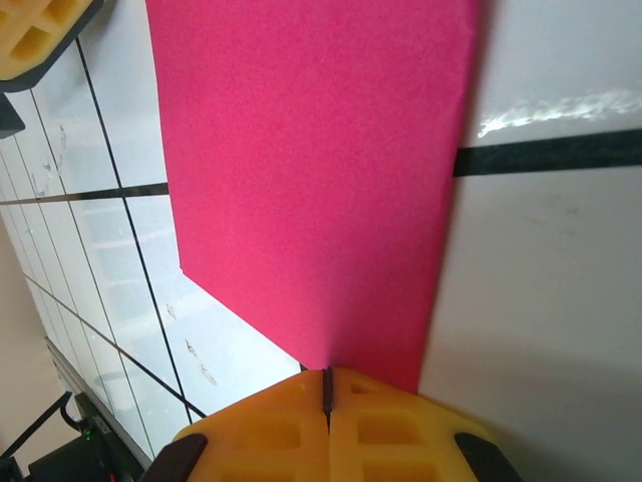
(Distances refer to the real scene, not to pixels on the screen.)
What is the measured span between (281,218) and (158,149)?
60 mm

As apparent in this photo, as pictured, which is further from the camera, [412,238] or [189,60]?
[189,60]

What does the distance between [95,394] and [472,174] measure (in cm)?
46.5

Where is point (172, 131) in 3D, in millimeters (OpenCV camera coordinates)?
(-43, -33, 114)

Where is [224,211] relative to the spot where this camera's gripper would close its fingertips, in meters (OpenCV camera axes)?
(-0.028, -0.044, 0.014)

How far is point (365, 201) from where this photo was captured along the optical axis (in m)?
0.071

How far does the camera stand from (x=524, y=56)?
1.86 inches

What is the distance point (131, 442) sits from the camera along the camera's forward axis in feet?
1.091

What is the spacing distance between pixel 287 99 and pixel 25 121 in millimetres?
255

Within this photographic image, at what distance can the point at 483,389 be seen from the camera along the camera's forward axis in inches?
2.59

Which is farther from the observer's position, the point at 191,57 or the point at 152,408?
the point at 152,408

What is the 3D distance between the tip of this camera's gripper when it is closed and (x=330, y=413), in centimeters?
2.4

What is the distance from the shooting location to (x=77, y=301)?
0.314m

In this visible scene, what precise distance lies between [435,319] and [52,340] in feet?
2.085

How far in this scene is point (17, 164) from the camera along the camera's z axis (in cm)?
32.0

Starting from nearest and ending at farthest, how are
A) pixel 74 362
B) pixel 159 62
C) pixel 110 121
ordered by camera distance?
1. pixel 159 62
2. pixel 110 121
3. pixel 74 362

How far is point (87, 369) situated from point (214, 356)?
31.8 centimetres

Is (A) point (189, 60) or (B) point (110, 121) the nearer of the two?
(A) point (189, 60)

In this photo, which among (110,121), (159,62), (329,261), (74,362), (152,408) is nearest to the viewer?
(329,261)

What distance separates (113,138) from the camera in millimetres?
150

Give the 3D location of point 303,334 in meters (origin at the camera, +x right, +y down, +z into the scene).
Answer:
(-0.004, 0.022, 0.098)

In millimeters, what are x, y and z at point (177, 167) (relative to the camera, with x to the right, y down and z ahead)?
(-43, -24, 119)

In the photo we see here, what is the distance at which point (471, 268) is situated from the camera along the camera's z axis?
0.199ft

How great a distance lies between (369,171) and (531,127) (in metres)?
0.026

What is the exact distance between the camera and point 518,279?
0.056 metres

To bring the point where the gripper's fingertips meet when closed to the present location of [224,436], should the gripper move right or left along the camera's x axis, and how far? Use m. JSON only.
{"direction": "left", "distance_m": 0.018}

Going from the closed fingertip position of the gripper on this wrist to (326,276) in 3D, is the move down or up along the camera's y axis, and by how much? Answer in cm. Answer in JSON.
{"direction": "up", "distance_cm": 2.8}
